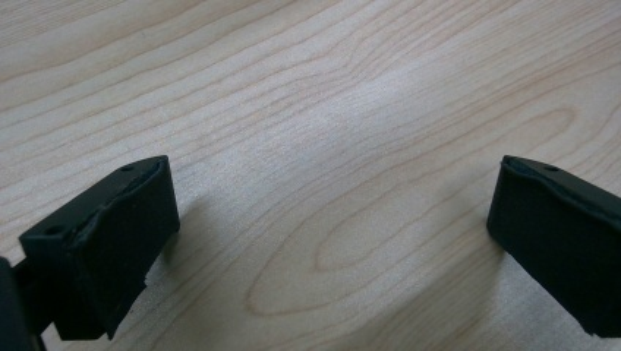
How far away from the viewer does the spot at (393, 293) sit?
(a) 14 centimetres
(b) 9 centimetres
(b) 9 centimetres
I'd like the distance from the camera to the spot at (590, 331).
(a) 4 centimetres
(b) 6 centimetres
(b) 6 centimetres
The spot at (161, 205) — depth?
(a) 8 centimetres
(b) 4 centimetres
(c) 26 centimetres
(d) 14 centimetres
(a) 8 centimetres
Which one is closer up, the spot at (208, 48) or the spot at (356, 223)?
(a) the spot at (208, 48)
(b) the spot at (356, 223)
(b) the spot at (356, 223)
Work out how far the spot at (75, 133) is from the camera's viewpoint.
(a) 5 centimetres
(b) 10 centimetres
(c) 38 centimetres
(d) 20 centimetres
(b) 10 centimetres
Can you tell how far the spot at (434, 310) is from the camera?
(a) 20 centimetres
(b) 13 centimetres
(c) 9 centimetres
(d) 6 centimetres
(c) 9 centimetres
